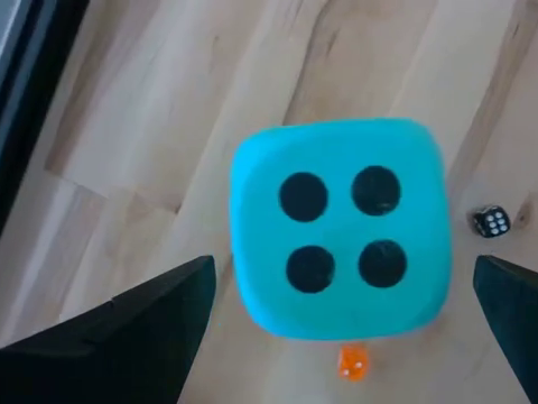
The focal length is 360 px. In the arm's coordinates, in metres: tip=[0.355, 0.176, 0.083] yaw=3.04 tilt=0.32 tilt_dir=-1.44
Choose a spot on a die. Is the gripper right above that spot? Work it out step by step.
Die: at (339, 213)
Going straight down, the gripper lands at: (346, 258)
Offset right in the picture ≈ -0.003 m
Offset up in the picture ≈ 0.016 m
Picture right, in the arm's axes = (cos(yaw), sin(yaw)) = (cos(3.04), sin(3.04)) = (-0.995, 0.101)
Picture up, in the arm's axes = (-sin(yaw), cos(yaw)) = (-0.101, -0.995)
Move = offset right × picture right + offset up × picture up = -0.003 × (-0.995, 0.101) + 0.016 × (-0.101, -0.995) = (0.001, -0.016) m
Goal = tip + move = (0.355, 0.176) + (0.001, -0.016) = (0.356, 0.160) m
Length of the move = √(0.001² + (-0.016)²) = 0.016 m
Lined up (within 0.02 m)? 0.016 < 0.02, so yes
